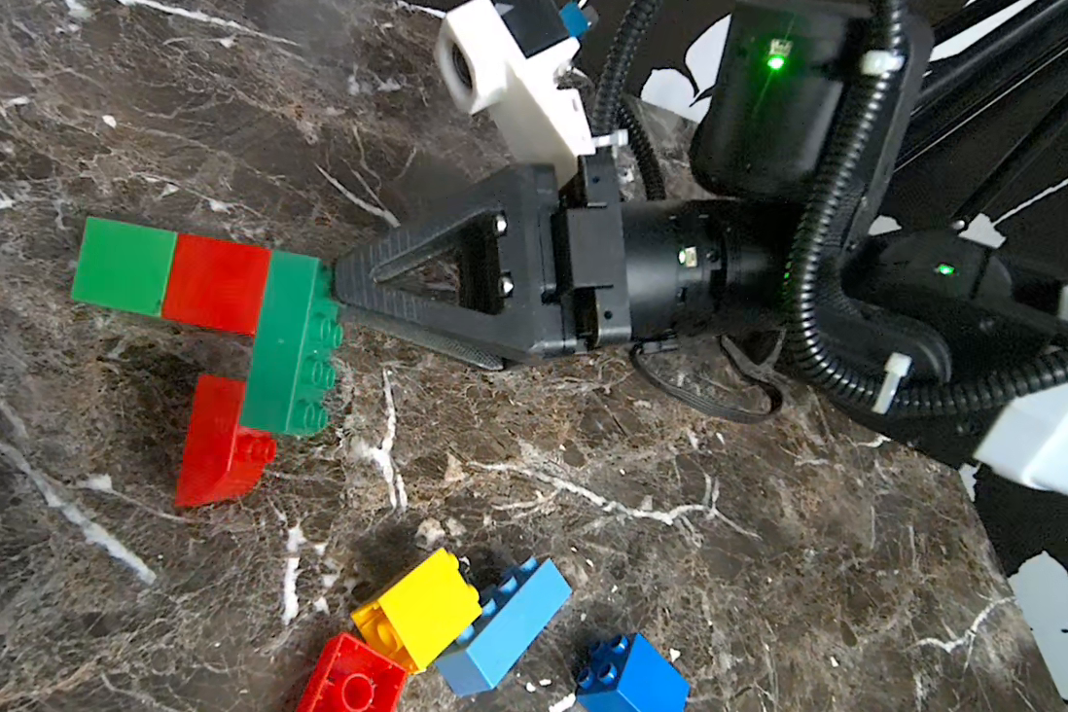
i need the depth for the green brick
23.4 cm

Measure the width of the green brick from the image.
2.8 cm

